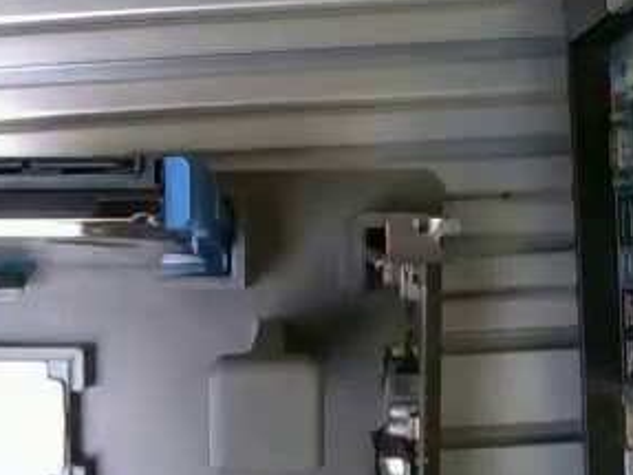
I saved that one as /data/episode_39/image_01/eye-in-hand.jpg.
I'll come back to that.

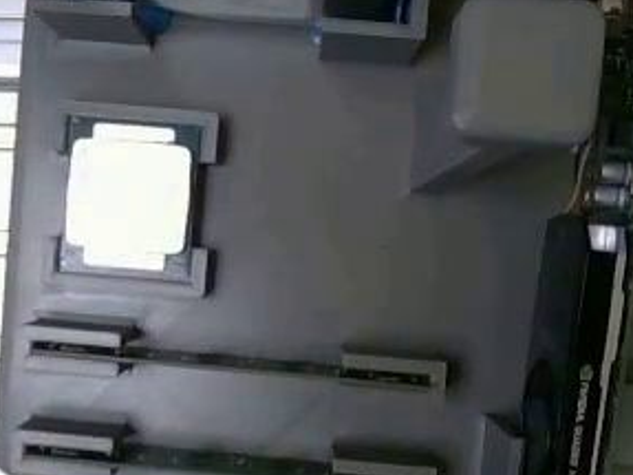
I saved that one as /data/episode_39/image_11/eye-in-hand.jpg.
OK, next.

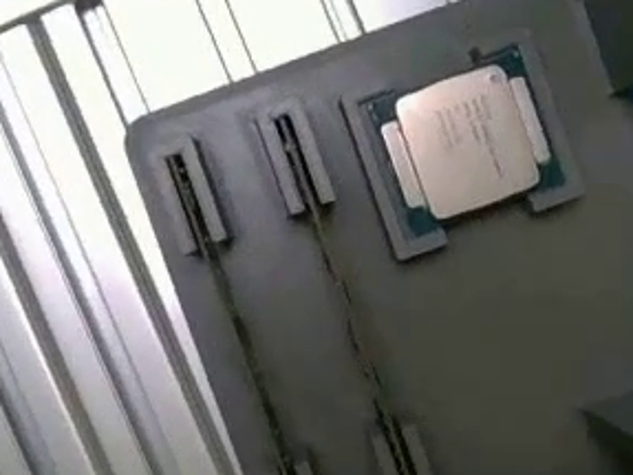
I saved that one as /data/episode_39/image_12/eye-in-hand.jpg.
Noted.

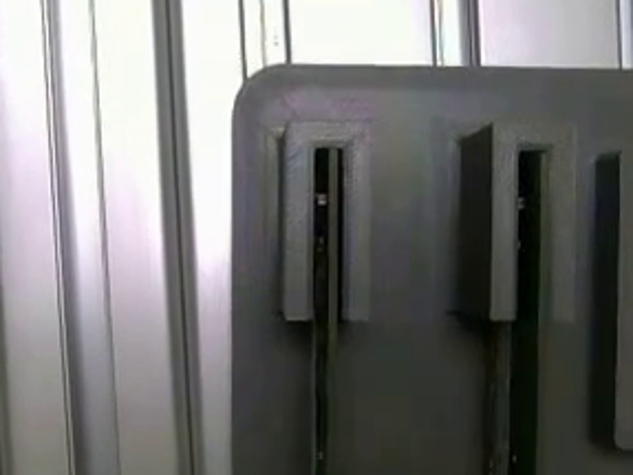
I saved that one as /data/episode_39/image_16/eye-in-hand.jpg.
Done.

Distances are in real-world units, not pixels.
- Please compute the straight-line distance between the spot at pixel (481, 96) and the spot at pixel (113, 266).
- around 8.3 centimetres
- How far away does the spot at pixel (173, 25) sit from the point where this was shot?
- around 18.3 centimetres
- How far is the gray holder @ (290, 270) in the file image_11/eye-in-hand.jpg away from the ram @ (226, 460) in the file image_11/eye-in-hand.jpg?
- around 7.2 centimetres
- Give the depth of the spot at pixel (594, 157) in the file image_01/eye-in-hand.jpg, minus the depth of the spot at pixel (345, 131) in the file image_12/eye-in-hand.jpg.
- 5.2 centimetres
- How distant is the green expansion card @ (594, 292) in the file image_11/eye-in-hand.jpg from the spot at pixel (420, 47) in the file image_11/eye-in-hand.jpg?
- around 11.9 centimetres
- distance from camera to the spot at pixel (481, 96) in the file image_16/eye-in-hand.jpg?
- around 17.9 centimetres
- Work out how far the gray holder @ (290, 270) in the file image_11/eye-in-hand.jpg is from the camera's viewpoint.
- around 31.2 centimetres
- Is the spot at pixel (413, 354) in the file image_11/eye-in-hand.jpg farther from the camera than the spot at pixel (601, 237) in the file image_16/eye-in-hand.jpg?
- yes
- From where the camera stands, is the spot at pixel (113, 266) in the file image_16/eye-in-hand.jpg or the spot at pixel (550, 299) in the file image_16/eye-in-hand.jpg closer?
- the spot at pixel (550, 299) in the file image_16/eye-in-hand.jpg
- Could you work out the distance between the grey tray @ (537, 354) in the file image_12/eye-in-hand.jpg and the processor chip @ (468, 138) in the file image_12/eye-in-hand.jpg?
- around 7.8 centimetres
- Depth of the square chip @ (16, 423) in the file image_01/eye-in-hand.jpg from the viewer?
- around 33.2 centimetres
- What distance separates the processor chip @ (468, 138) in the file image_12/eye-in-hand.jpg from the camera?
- around 28.5 centimetres
